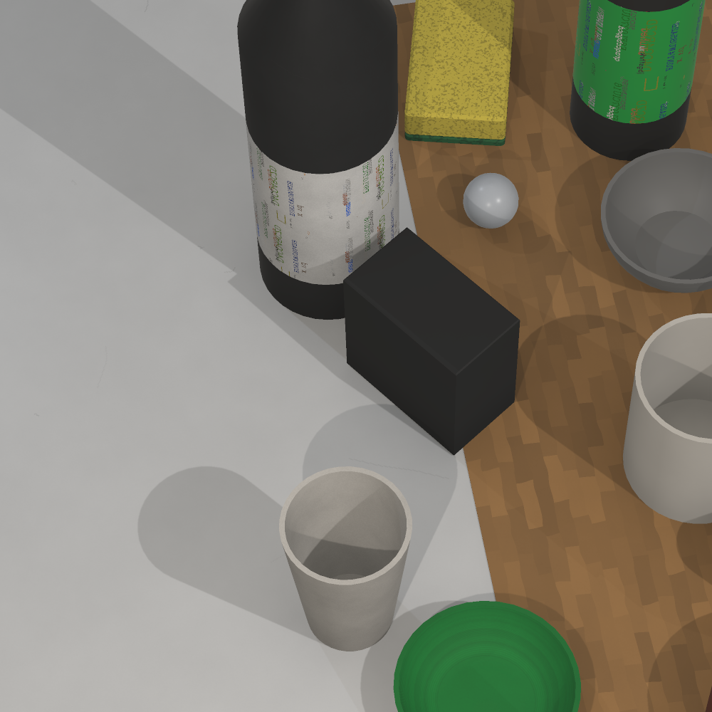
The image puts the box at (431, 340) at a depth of 1.41m.
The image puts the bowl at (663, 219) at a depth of 1.56m.
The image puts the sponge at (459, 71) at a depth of 1.60m.
